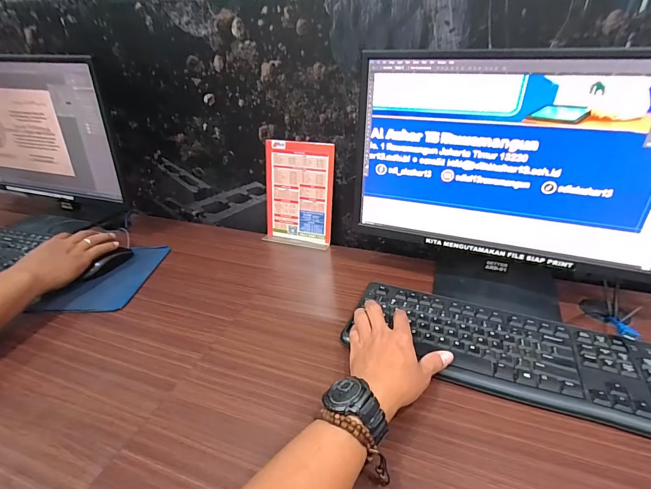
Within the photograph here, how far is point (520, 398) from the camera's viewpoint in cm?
39.6

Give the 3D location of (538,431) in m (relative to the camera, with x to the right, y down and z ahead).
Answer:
(0.227, 0.199, 0.368)

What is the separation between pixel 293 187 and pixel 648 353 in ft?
2.042

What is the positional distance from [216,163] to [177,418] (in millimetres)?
562

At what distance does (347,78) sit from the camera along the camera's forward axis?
622mm

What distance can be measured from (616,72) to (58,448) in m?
0.747

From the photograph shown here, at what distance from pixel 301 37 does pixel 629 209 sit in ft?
1.884

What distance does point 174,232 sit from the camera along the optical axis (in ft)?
2.745

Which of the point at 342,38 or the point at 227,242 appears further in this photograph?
the point at 227,242

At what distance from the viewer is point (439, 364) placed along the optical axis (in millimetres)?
420

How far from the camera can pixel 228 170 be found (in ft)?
2.599

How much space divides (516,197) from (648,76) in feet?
0.631

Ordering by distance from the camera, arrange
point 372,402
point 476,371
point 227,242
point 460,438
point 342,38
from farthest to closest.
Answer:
point 227,242, point 342,38, point 476,371, point 460,438, point 372,402

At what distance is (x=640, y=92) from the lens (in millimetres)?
414

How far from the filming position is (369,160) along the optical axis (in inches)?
22.59

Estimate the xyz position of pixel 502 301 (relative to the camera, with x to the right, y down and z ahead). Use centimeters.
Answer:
(27.9, 9.0, 54.5)

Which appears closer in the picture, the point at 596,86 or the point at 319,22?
the point at 596,86

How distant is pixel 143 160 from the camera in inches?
34.10

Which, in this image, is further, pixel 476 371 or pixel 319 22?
pixel 319 22

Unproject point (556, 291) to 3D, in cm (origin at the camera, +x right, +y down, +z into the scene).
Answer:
(38.5, 7.9, 57.8)

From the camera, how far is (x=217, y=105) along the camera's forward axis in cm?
73.1

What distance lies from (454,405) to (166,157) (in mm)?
793

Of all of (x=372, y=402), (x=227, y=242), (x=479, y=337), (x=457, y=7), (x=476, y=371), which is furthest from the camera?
(x=227, y=242)
